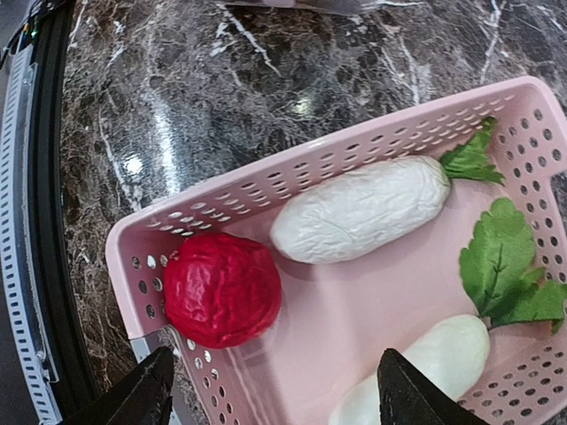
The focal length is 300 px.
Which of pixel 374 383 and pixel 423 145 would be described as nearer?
pixel 374 383

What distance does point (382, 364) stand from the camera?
0.299ft

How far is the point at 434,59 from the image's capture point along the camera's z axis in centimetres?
22.8

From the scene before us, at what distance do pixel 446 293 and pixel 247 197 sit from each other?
0.533 feet

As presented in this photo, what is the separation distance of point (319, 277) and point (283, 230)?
0.052m

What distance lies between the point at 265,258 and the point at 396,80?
18.6 centimetres

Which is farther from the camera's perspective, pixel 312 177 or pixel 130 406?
pixel 312 177

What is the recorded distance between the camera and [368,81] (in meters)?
0.233

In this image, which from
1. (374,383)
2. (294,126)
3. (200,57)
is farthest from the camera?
(200,57)

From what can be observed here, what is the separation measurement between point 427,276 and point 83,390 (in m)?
0.335

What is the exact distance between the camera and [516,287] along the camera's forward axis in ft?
0.557

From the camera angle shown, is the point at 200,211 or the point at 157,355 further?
the point at 200,211

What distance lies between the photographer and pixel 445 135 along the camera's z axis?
186 mm

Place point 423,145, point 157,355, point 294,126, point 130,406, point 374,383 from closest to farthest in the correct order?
1. point 130,406
2. point 157,355
3. point 374,383
4. point 423,145
5. point 294,126

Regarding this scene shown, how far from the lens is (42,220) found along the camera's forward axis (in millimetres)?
258

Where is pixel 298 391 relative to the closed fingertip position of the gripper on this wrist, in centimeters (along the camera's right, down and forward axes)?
(1.7, 8.4, 10.9)

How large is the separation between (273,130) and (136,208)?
0.133 metres

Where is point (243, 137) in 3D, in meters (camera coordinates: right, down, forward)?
(-0.026, -0.061, 0.239)

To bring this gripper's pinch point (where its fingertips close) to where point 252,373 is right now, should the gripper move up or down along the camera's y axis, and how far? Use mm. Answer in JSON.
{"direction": "down", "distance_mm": 70}

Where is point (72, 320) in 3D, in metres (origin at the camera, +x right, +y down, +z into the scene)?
(-0.199, 0.106, 0.239)

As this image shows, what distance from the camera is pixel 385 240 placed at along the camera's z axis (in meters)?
0.180

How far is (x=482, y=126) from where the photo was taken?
0.597 ft

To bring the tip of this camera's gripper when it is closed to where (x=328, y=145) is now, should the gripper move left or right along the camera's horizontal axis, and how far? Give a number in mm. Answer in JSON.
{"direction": "right", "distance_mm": 26}

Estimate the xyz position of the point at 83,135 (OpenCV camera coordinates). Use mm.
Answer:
(-197, -79, 263)

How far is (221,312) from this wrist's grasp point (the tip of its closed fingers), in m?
0.065

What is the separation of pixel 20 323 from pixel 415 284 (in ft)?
1.330

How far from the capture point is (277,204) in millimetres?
214
